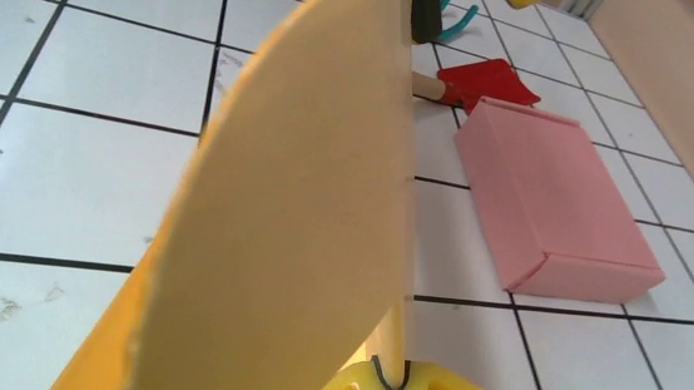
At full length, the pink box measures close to 16.9 cm.
